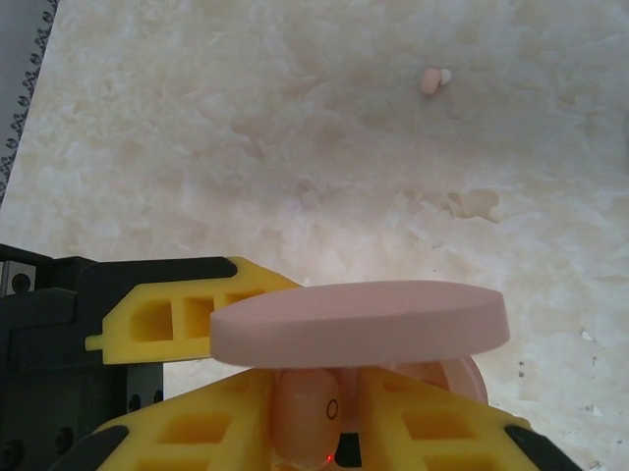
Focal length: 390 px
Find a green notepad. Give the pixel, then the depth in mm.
No green notepad in this image
Would you say the pink earbud located at <303, 413> is less than 30 mm from the gripper's fingertips?
Yes
sideways move needed to align with the open pink charging case located at <360, 323> (mm)? Roughly is fine. Digits only. Positive means left.
-6
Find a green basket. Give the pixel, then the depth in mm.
Can't see any green basket
